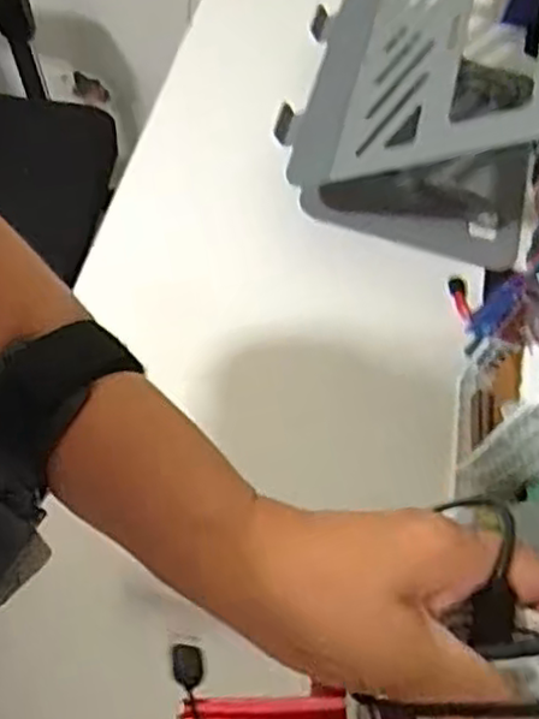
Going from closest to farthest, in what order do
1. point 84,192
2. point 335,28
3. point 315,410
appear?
point 315,410, point 335,28, point 84,192

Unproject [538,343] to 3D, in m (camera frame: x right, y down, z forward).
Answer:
(0.176, -0.013, 0.559)

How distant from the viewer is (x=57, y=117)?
1070mm

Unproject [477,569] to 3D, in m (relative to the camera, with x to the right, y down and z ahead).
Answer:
(0.067, 0.067, 0.283)

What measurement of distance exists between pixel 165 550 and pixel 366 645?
2.78 inches

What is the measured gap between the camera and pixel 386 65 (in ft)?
2.17

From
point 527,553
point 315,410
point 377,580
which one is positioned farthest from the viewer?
point 315,410

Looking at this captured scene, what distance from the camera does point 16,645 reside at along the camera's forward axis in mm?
541

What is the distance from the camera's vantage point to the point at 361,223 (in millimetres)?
716

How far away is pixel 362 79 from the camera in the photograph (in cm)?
66.8

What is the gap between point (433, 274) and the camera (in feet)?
2.24

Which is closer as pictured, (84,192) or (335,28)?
(335,28)

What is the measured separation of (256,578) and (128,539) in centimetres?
5.1

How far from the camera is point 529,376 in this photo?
0.56 meters

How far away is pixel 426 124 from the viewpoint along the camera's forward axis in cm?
60.3

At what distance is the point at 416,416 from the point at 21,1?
753mm

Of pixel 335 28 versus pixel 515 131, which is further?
pixel 335 28

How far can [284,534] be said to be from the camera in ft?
0.90

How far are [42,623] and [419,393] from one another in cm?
32.1

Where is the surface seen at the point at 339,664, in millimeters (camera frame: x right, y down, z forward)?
(20, 92, 264)

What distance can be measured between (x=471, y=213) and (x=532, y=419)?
24.8 cm

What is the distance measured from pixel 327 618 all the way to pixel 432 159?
1.281ft

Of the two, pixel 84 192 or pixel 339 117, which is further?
pixel 84 192
